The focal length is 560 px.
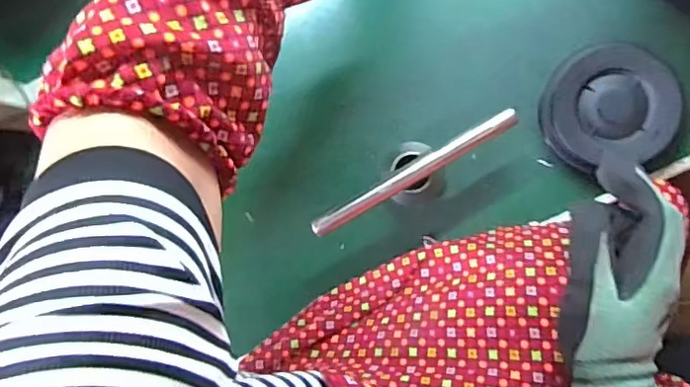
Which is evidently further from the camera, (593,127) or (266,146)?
(266,146)

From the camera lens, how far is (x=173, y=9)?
0.310m

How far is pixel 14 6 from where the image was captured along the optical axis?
654 mm

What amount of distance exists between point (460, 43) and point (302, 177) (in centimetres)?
21.1

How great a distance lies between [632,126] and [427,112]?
0.188 meters

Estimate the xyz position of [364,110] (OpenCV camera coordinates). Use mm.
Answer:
(20, -86, 578)

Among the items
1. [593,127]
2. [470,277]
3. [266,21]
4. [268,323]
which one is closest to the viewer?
[266,21]

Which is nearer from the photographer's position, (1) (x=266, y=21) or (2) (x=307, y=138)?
(1) (x=266, y=21)

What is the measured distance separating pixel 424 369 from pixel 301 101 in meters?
0.295

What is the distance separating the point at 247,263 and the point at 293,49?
0.228 metres

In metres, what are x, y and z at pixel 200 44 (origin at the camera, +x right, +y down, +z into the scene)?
(-0.080, -0.082, 0.309)

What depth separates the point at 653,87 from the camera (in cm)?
50.7

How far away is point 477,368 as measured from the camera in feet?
1.384

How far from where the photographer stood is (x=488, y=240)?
1.600 ft

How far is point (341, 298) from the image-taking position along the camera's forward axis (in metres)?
0.529

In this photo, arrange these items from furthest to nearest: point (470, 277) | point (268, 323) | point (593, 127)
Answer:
point (268, 323), point (593, 127), point (470, 277)

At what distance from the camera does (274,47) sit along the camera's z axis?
15.20 inches

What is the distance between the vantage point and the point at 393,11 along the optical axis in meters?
0.591

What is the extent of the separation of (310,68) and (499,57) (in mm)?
192

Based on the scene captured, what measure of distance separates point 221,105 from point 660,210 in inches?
11.16

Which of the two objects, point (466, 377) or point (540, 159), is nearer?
point (466, 377)

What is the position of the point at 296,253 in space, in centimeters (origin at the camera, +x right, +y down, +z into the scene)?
(-5.1, 6.2, 58.2)

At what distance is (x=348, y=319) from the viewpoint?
0.503m
